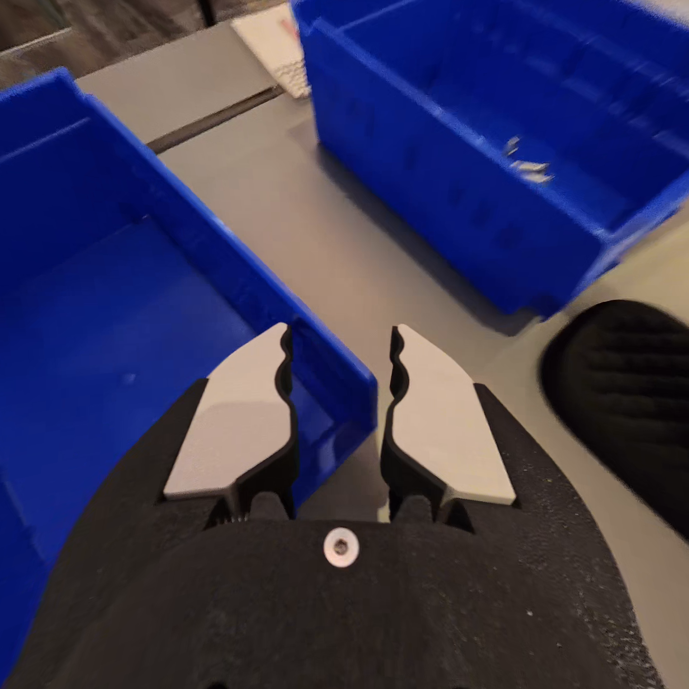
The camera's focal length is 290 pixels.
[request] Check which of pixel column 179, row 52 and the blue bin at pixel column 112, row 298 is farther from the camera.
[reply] pixel column 179, row 52
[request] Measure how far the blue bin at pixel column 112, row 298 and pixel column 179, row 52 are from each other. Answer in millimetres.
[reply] 354 mm
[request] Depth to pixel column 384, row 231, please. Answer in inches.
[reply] 10.6 in
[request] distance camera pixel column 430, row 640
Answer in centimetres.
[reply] 4.0 cm
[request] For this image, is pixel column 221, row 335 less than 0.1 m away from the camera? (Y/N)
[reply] N
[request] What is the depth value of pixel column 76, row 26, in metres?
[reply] 1.683 m
